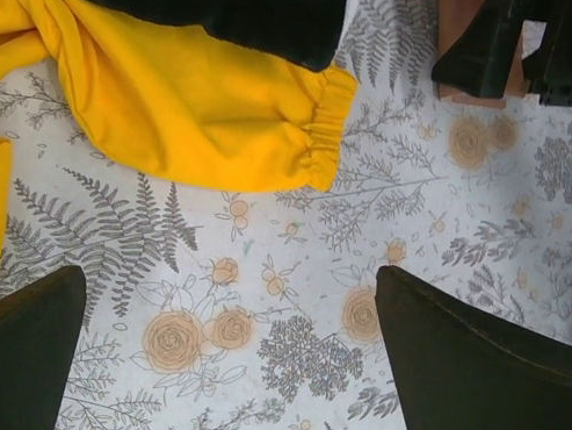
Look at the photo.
Question: Which one is deeper in the image, the surface at 386,64 or the surface at 164,33?
Answer: surface at 386,64

Question: Could you tell me how far apart the surface at 547,97 and the surface at 450,44 really are, in cm? Just the number.
Answer: 10.1

Question: What depth does the camera see the surface at 547,97 at, in cm? Just the number.
Answer: 33.9

Question: From where this photo was taken, how far away is the surface at 143,120, in cm? Just the number.
Answer: 29.2

